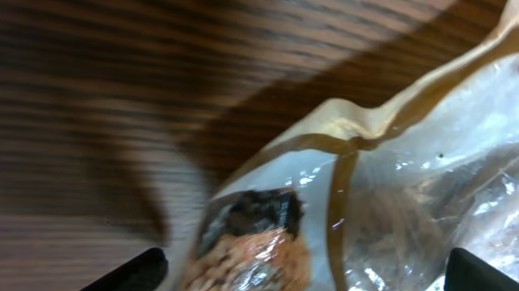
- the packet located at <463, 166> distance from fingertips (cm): 6
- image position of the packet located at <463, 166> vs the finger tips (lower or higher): higher
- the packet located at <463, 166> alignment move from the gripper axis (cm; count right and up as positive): (5, 2)
